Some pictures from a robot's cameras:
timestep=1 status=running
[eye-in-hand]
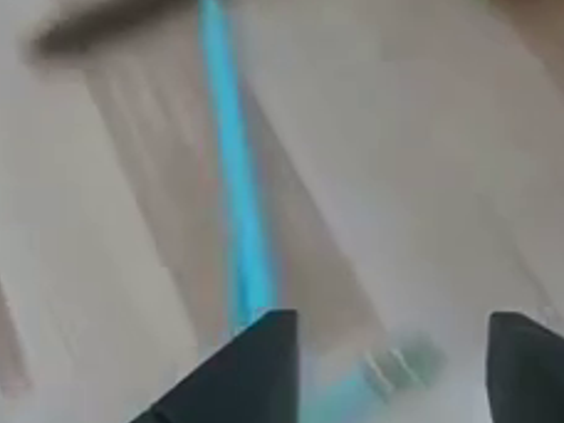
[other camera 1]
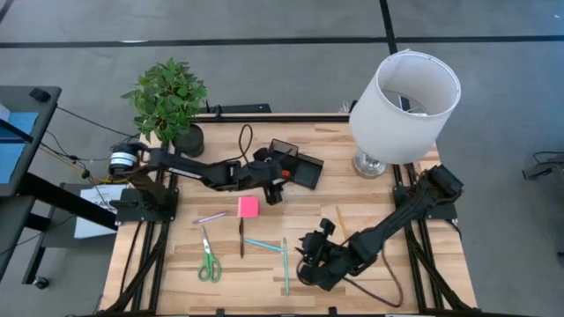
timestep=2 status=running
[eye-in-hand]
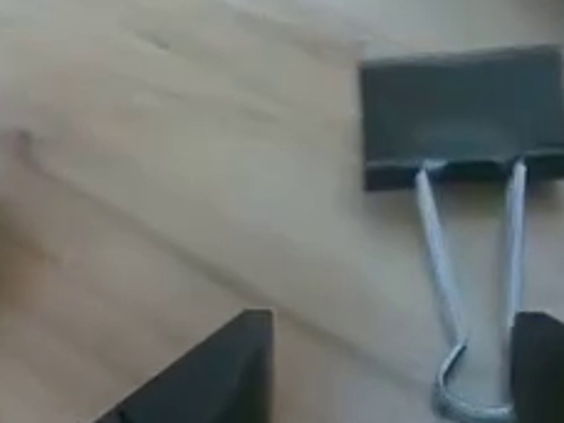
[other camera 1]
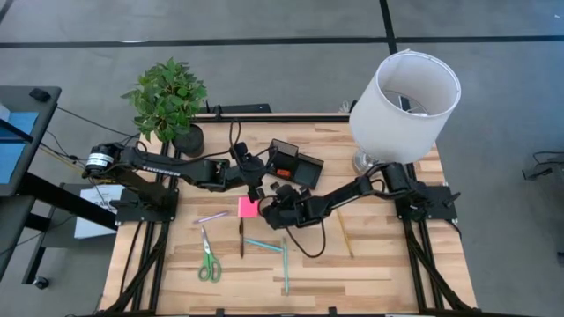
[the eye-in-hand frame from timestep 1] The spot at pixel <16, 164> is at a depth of 250 mm.
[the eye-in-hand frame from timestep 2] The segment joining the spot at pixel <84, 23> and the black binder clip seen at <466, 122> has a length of 79 mm.
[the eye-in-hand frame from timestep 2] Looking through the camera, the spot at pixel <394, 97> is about 134 mm away.
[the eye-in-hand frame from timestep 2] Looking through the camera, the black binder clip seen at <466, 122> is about 129 mm away.
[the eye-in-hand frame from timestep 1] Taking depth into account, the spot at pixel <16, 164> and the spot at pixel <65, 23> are 53 mm apart.
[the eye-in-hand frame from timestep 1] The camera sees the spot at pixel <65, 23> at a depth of 271 mm.
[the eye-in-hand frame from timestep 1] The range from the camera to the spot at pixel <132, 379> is 214 mm.
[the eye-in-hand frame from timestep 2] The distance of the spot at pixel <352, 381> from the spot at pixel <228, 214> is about 35 mm.
